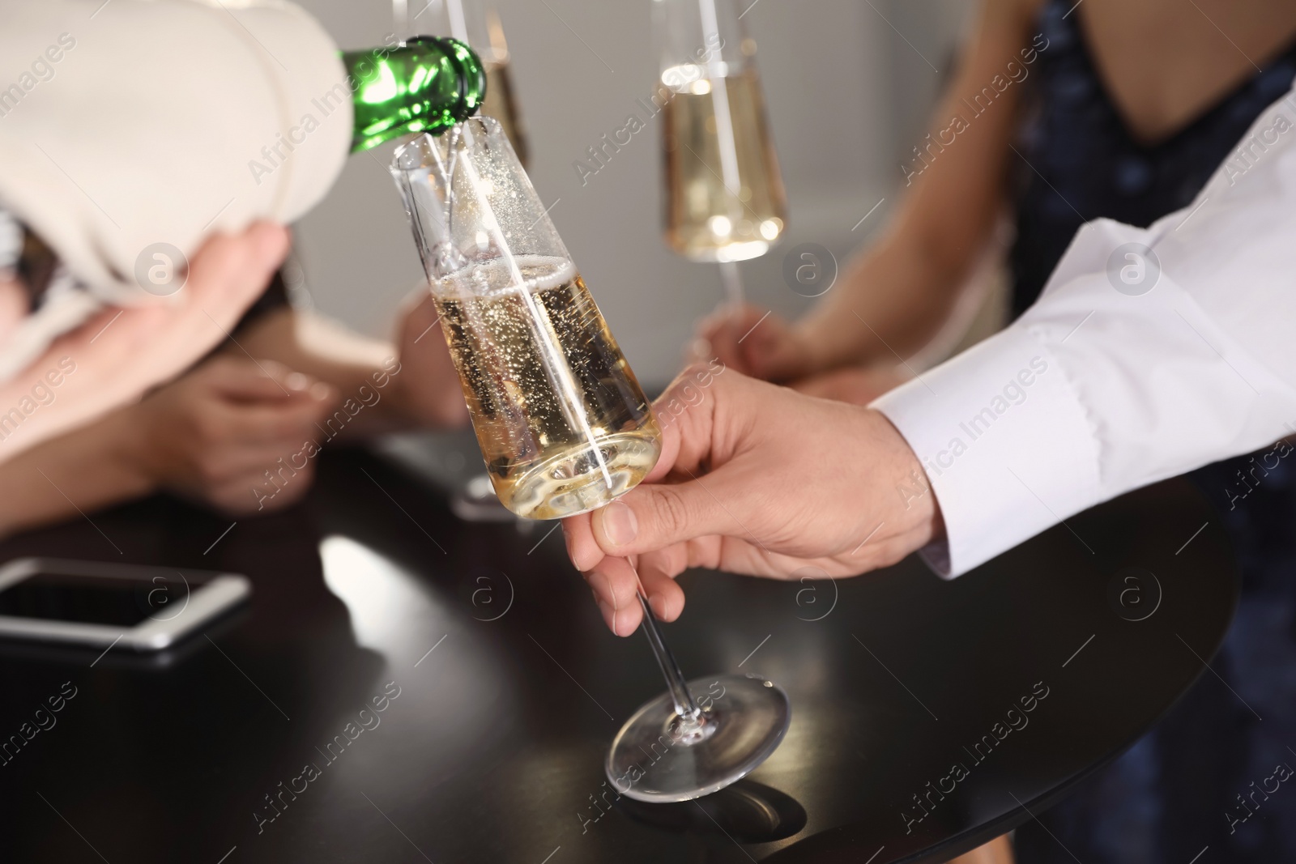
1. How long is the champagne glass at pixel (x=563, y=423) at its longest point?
218 mm.
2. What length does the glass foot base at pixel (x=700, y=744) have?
64 mm.
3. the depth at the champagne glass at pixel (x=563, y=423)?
535 mm.
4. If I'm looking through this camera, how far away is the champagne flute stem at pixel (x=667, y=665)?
577 mm.
